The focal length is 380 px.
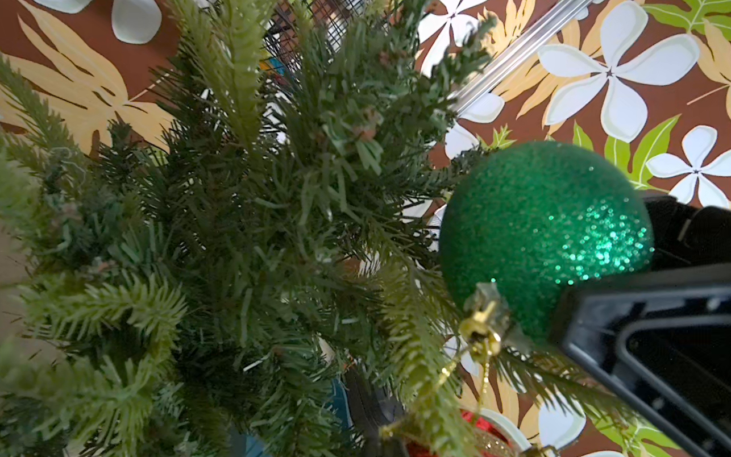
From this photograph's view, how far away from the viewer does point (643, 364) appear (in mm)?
87

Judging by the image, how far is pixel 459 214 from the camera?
0.10 m

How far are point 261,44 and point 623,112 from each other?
0.79 meters

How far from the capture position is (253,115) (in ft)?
0.50

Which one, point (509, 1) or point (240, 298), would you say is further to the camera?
point (509, 1)

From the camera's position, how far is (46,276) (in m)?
0.11

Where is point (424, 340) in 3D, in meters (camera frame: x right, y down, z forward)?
(0.018, 0.032, 0.115)

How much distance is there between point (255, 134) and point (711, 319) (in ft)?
0.51

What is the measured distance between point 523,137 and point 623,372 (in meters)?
0.78

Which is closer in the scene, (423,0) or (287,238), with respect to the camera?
(287,238)

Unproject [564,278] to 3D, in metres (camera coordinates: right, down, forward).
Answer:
(0.047, 0.011, 0.088)

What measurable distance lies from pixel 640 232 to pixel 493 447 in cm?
10.1

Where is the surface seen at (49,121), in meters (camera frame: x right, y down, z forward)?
(-0.173, -0.054, 0.219)

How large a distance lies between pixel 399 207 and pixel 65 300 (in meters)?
0.12

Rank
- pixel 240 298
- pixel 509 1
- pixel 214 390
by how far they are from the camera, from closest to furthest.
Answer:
pixel 240 298 → pixel 214 390 → pixel 509 1

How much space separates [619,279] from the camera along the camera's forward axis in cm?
8.4

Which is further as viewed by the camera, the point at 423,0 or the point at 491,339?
the point at 423,0

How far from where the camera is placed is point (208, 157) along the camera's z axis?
0.680ft

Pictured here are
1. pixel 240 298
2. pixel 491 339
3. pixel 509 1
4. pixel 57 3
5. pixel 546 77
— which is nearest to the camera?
pixel 491 339

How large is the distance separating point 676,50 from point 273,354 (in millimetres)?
877

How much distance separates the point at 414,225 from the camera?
0.18 m

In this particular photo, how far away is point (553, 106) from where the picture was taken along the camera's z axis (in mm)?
774

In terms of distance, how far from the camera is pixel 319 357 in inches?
7.52
